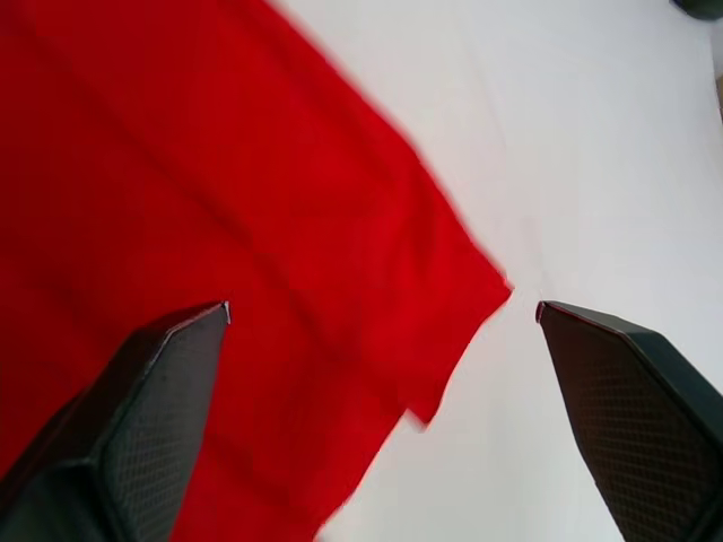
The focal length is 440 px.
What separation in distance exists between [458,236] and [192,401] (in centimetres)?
12.6

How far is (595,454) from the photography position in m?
0.08

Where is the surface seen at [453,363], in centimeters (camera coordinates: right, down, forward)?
(3.3, 3.4, 15.9)

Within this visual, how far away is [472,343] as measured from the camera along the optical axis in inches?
6.48

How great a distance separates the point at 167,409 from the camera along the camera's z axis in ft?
0.22

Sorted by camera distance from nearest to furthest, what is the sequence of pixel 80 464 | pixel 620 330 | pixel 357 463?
pixel 80 464 → pixel 620 330 → pixel 357 463

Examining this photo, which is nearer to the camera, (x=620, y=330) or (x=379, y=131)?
(x=620, y=330)

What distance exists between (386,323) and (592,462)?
86mm

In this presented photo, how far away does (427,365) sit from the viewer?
0.16 m

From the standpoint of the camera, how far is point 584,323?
0.265 feet

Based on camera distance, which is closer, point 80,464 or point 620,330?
point 80,464

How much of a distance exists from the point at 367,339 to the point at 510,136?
11.9 centimetres

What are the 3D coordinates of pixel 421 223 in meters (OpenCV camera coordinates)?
(0.024, -0.018, 0.172)

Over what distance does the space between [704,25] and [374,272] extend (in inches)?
14.68

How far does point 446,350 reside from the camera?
161 millimetres

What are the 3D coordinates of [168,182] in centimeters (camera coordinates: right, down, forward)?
(-5.8, -2.6, 13.3)

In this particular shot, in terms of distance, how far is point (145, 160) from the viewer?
0.13 metres

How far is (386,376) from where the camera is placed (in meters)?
0.15

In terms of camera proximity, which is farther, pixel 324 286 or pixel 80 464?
pixel 324 286

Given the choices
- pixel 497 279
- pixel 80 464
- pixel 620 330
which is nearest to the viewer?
pixel 80 464

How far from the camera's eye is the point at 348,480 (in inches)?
5.27

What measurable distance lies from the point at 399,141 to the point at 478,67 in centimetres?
6.6

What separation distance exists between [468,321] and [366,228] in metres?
0.05
